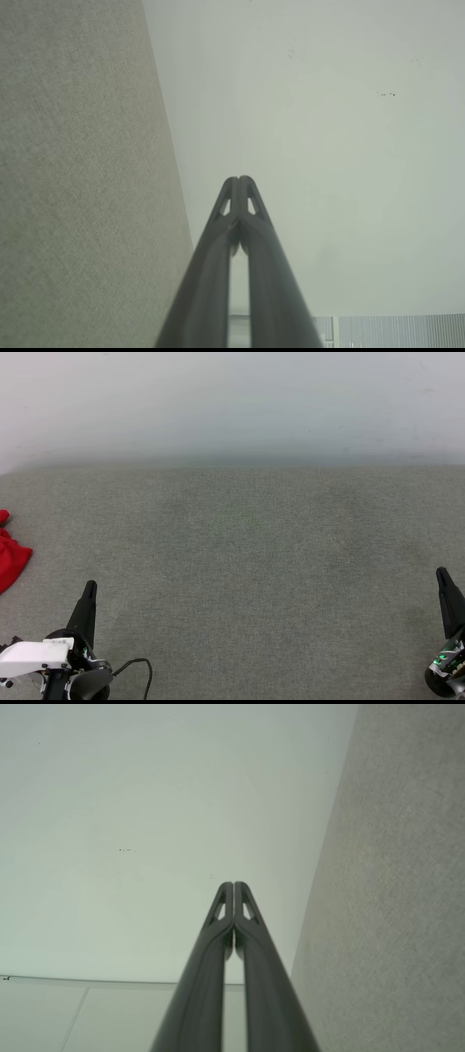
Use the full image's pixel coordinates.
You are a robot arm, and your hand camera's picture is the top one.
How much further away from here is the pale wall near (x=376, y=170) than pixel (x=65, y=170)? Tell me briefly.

The pale wall near (x=376, y=170) is more remote from the camera than pixel (x=65, y=170) by 41 cm.

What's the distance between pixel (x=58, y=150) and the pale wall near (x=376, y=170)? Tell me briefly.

The distance from pixel (x=58, y=150) to the pale wall near (x=376, y=170) is 65 cm.

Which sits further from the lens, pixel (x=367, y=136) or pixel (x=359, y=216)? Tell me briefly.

Between pixel (x=359, y=216) and pixel (x=367, y=136), the object deeper in the scene is pixel (x=359, y=216).

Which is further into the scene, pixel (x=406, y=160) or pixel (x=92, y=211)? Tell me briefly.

Seen from the camera, of pixel (x=406, y=160) and pixel (x=92, y=211) the further one is pixel (x=406, y=160).

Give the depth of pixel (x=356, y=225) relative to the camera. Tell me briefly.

Seen from the camera, pixel (x=356, y=225) lies at a depth of 69 cm.

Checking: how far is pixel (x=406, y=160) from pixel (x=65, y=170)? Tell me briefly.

In the real scene, pixel (x=406, y=160) and pixel (x=65, y=170) are separated by 69 cm, point to point.

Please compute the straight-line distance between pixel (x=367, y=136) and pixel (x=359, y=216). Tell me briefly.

The straight-line distance between pixel (x=367, y=136) and pixel (x=359, y=216) is 25 cm.

